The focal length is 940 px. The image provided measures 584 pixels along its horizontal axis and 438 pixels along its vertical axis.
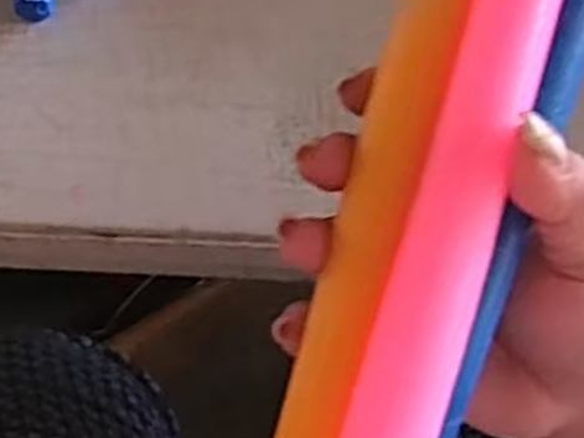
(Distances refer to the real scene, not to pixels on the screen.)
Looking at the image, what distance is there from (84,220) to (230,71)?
112 millimetres

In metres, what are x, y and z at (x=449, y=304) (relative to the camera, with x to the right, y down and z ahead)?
(0.040, 0.022, 0.260)

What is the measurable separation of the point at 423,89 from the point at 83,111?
246 millimetres

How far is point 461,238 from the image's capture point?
0.26 meters

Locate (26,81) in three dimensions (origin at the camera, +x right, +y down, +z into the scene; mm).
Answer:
(-141, -73, 479)

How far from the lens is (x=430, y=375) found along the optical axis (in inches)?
10.17

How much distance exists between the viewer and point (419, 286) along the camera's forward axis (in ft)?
0.85

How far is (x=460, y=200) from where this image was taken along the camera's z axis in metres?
0.26

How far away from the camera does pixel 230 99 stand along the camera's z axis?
0.48m

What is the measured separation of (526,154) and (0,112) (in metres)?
0.30

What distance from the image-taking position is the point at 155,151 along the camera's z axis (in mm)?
466

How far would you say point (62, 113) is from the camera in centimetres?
47.3

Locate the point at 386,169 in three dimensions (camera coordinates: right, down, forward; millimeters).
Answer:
(26, -15, 275)

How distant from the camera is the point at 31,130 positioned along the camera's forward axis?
467mm

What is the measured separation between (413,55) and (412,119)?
0.02m

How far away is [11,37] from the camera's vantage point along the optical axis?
0.49m
